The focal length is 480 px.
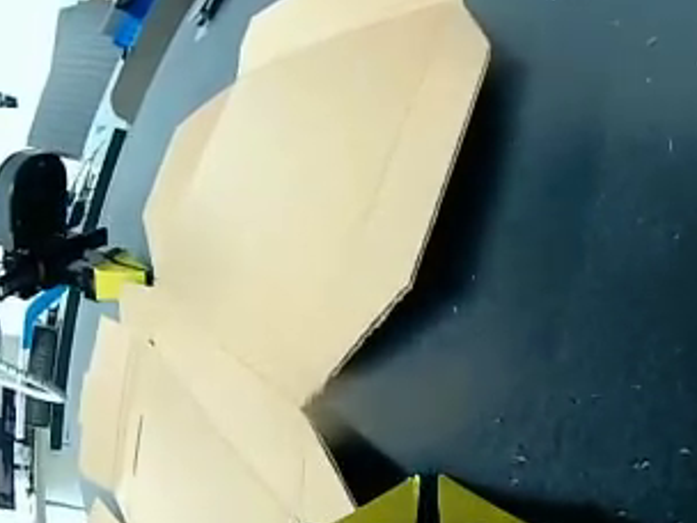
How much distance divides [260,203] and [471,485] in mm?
145

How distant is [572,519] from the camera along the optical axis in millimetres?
71

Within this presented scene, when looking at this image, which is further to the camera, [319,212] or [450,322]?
[319,212]

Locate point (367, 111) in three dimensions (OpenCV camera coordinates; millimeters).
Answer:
(5, -51, 158)

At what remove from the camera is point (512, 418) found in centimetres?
8.8

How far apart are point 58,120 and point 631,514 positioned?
321.7 centimetres

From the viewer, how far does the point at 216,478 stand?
186mm

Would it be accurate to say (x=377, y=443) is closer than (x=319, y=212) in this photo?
Yes

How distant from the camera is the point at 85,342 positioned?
567 millimetres

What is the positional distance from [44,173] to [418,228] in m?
0.368

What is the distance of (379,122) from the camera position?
0.150 meters

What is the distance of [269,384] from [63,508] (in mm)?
3837

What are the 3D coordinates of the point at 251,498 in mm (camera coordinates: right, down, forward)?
(-39, 85, 160)

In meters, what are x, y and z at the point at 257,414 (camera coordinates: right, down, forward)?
(-0.033, 0.052, 0.162)

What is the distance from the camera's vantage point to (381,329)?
0.126 metres

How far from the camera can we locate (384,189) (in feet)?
0.441

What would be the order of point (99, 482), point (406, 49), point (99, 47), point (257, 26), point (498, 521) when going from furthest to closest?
point (99, 47)
point (99, 482)
point (257, 26)
point (406, 49)
point (498, 521)

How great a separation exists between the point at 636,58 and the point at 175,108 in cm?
44.9

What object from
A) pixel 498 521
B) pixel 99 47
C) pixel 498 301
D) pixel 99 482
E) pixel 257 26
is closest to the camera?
pixel 498 521

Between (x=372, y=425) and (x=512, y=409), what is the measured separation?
4.2cm

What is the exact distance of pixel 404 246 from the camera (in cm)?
11.1

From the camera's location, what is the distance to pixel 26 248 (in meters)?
0.320

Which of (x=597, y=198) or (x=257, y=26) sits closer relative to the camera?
(x=597, y=198)
